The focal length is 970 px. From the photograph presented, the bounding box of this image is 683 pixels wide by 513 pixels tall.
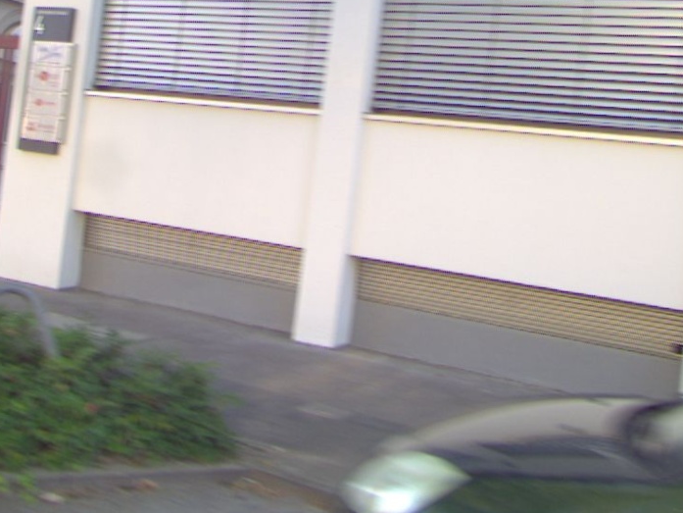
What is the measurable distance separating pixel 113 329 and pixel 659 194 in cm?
455

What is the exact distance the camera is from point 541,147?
26.4 feet

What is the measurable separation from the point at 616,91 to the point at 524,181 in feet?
3.20

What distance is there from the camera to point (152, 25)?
31.5ft

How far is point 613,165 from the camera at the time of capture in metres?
7.81

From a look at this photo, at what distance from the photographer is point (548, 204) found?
26.3ft

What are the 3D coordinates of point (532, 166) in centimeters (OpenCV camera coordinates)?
(152, -71, 808)

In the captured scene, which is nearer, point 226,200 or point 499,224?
point 499,224

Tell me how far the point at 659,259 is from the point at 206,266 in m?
4.15

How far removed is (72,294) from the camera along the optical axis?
1000 centimetres

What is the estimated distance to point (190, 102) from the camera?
958 cm

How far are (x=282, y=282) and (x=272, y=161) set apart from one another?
1111 millimetres

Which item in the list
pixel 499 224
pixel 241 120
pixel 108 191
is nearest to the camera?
pixel 499 224

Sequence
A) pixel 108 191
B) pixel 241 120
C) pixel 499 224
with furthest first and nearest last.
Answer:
pixel 108 191
pixel 241 120
pixel 499 224

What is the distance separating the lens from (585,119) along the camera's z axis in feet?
26.2

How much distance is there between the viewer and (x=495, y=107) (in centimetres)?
824

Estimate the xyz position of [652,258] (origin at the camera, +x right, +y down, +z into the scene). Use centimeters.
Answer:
(231, 0, 769)

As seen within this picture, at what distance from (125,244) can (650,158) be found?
16.9 feet

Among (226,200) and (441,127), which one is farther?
(226,200)

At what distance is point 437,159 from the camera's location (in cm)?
838

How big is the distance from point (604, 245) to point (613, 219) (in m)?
0.21

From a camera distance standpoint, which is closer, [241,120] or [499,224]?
[499,224]

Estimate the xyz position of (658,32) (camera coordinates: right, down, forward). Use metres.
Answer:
(2.42, -1.67, 7.73)
